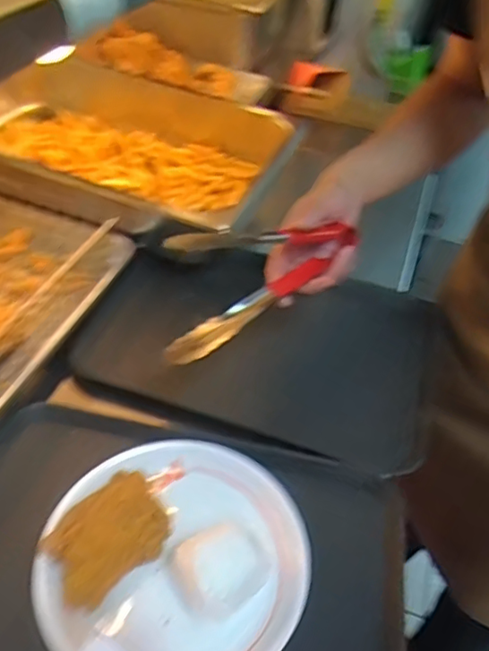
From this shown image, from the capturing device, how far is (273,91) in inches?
45.49

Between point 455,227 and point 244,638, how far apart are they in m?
1.553

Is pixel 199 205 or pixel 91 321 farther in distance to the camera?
pixel 199 205

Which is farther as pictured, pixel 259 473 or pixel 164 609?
pixel 259 473

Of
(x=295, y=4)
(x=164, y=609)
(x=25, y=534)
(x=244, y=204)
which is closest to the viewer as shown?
(x=164, y=609)

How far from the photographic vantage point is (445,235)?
1.800m

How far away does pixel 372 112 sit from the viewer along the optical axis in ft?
3.851

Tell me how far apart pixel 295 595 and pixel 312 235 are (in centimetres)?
32.5

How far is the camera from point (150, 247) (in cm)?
74.2

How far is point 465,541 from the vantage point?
811 mm

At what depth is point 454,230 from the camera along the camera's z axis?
176.0 centimetres

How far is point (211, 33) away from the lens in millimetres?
1105

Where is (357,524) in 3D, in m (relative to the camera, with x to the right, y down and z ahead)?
(0.112, 0.196, 0.564)

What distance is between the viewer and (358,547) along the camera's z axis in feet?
1.824

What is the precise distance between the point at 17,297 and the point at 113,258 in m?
0.126

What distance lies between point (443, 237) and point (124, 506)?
5.184 ft

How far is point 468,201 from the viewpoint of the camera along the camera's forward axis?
1.580 meters

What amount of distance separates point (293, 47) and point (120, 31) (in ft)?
1.233

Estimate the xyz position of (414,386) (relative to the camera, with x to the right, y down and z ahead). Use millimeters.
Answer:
(225, 81, 760)

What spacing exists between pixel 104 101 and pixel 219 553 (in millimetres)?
768

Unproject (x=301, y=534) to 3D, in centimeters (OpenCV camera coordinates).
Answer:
(5.0, 18.5, 50.4)

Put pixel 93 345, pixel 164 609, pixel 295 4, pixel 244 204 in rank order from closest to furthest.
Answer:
pixel 164 609 < pixel 93 345 < pixel 244 204 < pixel 295 4

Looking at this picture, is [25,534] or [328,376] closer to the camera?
[25,534]
